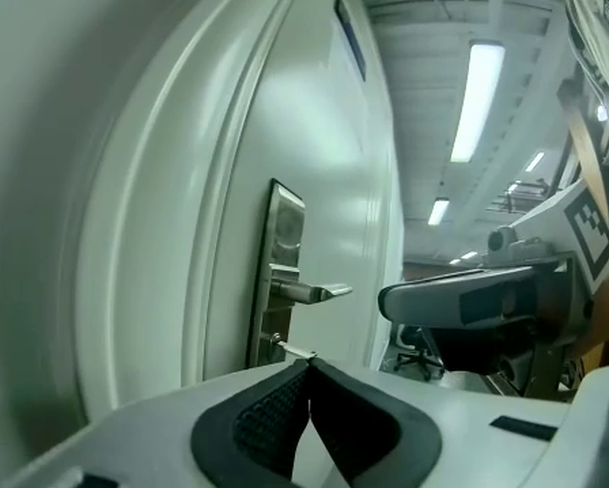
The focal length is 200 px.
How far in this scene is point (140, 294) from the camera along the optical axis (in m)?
0.099

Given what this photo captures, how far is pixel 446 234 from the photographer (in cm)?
348.4

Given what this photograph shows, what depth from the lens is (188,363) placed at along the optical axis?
14.0 cm

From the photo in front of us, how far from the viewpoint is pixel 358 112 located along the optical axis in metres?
0.552

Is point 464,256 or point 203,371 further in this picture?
point 464,256

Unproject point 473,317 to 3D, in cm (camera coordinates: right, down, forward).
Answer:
(10.6, 4.4, 10.2)

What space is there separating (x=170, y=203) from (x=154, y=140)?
0.039 metres

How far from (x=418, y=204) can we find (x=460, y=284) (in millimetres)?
3681

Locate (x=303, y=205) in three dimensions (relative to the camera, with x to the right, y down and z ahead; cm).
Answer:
(-0.1, -5.5, 29.4)

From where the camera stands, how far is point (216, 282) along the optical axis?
0.580ft

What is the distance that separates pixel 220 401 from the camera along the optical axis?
0.192ft

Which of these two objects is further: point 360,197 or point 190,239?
point 360,197

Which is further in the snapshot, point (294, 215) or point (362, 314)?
point (362, 314)

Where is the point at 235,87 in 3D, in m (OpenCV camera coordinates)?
(-0.063, -0.148, 0.163)

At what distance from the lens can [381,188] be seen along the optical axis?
91.9 centimetres

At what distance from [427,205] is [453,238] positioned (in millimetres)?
956

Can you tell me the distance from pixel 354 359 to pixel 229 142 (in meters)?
0.798

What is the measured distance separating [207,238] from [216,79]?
13.2 centimetres

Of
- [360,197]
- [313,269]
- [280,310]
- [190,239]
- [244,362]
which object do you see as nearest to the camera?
[190,239]

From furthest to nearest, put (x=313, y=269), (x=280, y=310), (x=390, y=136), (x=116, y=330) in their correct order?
(x=390, y=136)
(x=313, y=269)
(x=280, y=310)
(x=116, y=330)

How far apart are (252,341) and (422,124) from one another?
2.243 meters

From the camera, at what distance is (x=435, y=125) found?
5.327 feet

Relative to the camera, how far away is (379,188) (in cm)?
88.4
